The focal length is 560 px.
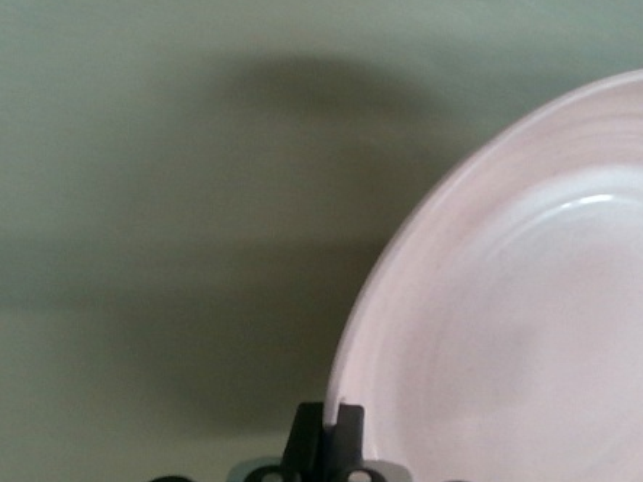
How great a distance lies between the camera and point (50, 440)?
0.296m

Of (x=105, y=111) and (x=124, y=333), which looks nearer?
(x=105, y=111)

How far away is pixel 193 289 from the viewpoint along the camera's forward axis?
28.3cm

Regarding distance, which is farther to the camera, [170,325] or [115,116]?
[170,325]

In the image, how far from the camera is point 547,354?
0.540 feet

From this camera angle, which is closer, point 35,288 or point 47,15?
point 47,15

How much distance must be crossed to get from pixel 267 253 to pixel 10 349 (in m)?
0.128

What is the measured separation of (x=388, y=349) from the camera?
6.00 inches

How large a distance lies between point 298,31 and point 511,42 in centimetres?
10.6

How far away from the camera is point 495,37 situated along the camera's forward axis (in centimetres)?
26.9

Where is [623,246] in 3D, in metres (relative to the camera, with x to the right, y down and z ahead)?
(0.088, 0.001, 0.158)

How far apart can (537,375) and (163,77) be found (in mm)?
192

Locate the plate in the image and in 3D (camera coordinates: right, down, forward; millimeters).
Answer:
[592, 324], at (82, 25, 164)

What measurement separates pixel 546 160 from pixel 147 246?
192mm

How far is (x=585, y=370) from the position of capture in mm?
169

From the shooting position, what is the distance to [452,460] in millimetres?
172

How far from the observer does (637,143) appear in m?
0.144

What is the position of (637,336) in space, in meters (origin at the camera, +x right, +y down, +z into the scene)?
(0.099, 0.030, 0.168)
